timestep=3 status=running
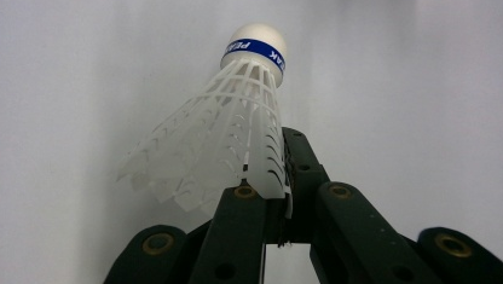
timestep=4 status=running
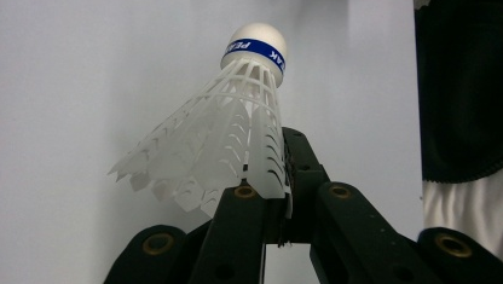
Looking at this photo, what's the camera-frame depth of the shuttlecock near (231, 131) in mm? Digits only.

95

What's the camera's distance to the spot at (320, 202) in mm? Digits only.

72

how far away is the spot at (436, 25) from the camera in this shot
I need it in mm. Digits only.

249

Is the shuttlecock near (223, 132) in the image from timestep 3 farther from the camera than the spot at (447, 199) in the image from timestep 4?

no

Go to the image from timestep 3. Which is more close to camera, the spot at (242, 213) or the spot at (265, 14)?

spot at (242, 213)

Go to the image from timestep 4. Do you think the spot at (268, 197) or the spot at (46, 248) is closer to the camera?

spot at (268, 197)

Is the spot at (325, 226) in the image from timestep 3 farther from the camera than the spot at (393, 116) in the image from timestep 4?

no

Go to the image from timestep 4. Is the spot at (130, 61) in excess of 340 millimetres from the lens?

no

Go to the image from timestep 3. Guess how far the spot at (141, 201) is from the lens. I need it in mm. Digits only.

147

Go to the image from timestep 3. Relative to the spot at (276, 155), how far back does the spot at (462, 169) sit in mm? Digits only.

59

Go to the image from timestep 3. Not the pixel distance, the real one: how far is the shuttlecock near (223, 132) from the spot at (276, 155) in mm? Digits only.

21

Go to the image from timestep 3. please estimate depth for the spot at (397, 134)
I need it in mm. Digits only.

151

